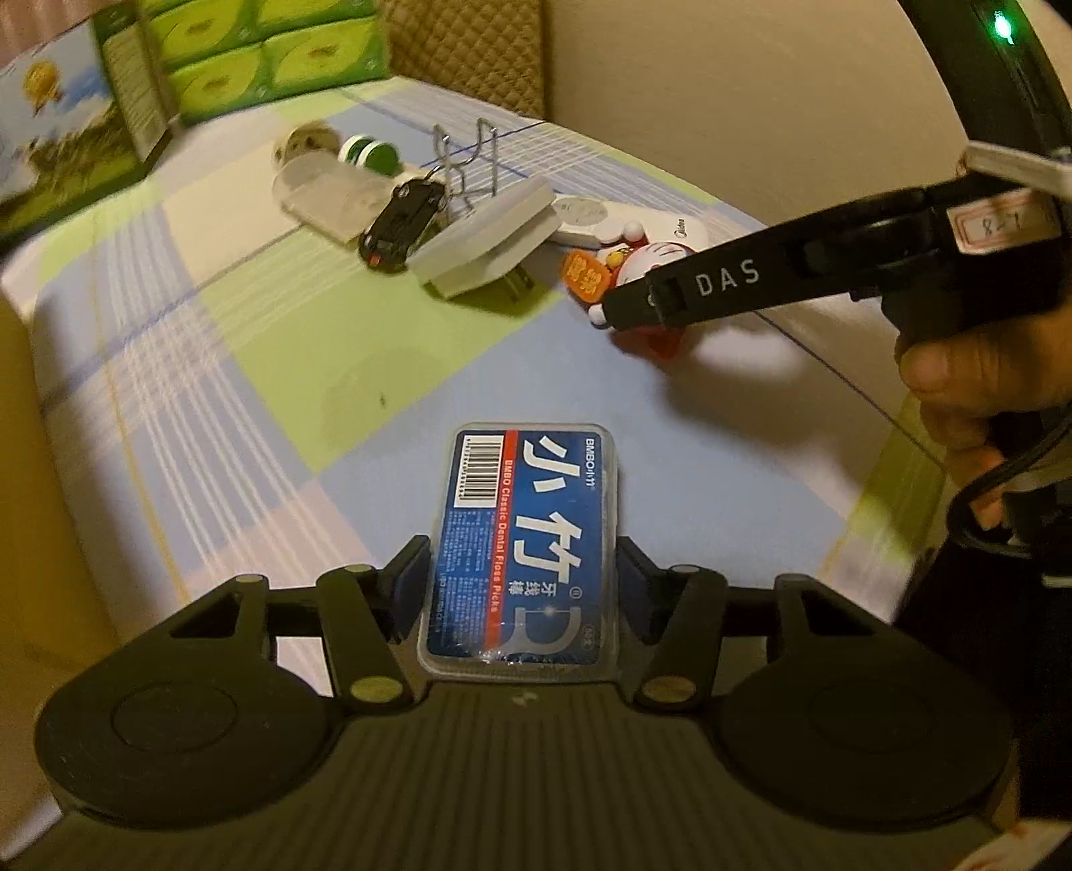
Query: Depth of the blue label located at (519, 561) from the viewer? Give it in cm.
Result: 13.6 cm
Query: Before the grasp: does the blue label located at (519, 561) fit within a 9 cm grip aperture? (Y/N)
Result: Y
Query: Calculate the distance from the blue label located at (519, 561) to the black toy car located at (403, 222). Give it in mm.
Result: 203 mm
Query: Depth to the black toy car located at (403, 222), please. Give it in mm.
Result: 256 mm
